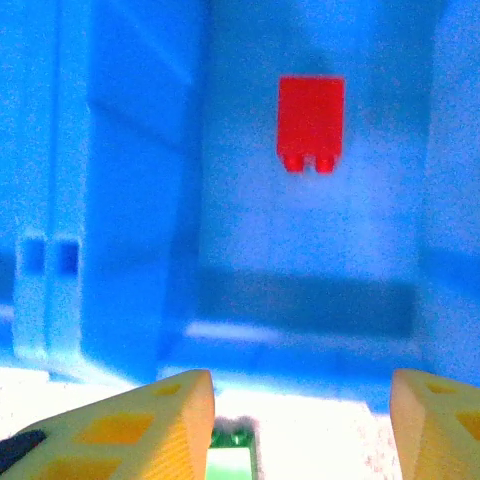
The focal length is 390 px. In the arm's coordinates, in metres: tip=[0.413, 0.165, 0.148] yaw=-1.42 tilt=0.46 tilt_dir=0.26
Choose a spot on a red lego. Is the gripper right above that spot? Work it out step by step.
Red lego: at (310, 100)
Where the gripper would land: (312, 304)
Error right in the picture ≈ 0.000 m
Error up in the picture ≈ 0.102 m
Picture right, in the arm's axes = (cos(yaw), sin(yaw)) = (cos(-1.42), sin(-1.42)) = (0.150, -0.989)
Picture up, in the arm's axes = (-sin(yaw), cos(yaw)) = (0.989, 0.150)
Move = error right × picture right + error up × picture up = 0.000 × (0.150, -0.989) + 0.102 × (0.989, 0.150) = (0.101, 0.015) m
Goal = tip + move = (0.413, 0.165) + (0.101, 0.015) = (0.514, 0.180) m
Distance to move = √(0.101² + 0.015²) = 0.102 m
Lined up (within 0.02 m)? 0.102 ≥ 0.02, so no
